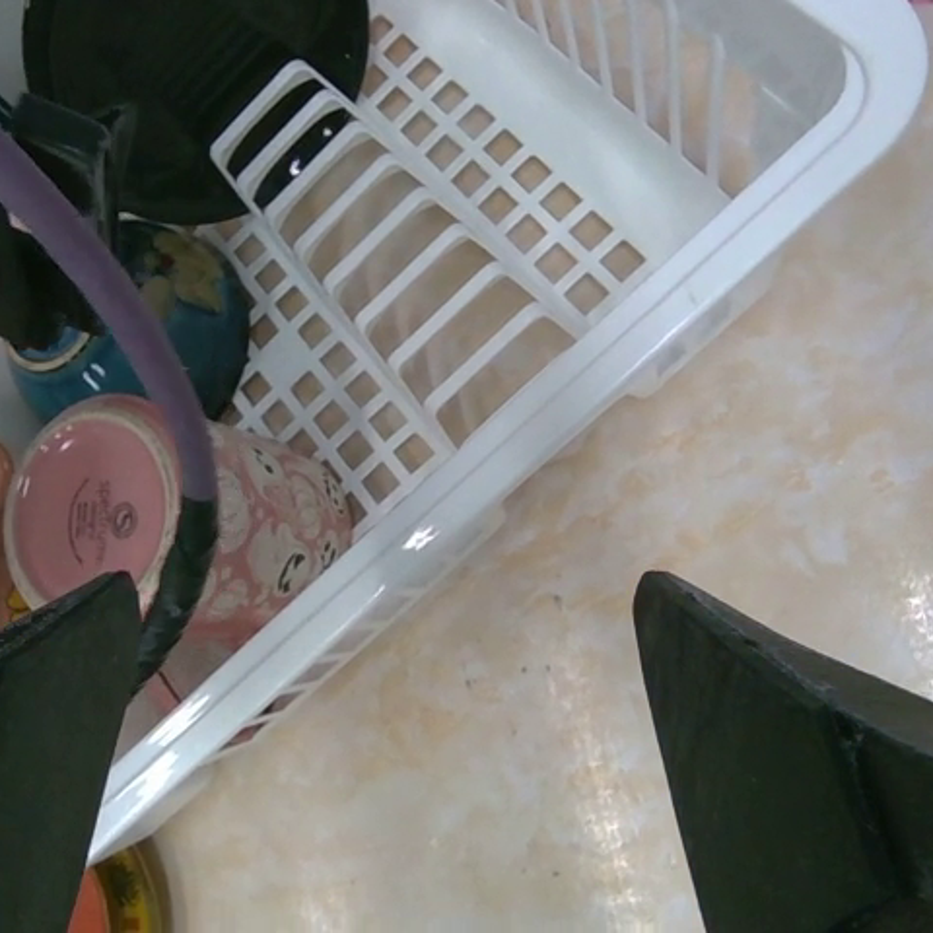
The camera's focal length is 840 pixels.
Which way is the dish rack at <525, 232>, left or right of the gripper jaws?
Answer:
Right!
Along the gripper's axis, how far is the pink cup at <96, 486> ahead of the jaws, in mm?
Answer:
Close to 102 mm.
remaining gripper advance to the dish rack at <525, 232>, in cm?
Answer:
24.2 cm.
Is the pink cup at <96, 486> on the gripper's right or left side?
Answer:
From what I can see, left.
